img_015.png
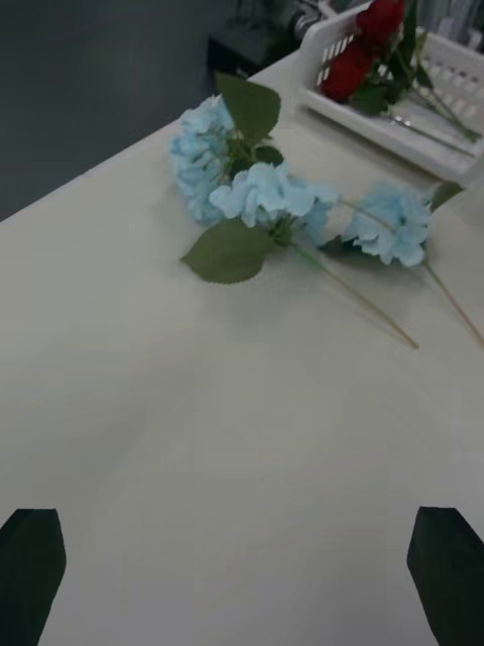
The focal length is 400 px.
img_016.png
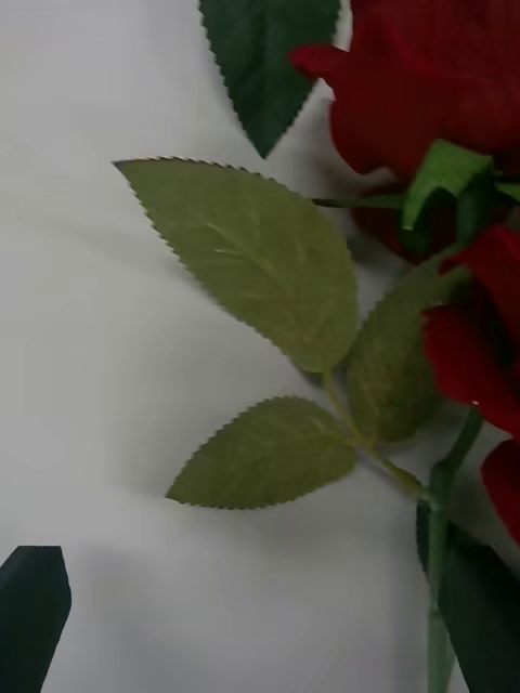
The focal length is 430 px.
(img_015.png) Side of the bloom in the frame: right.
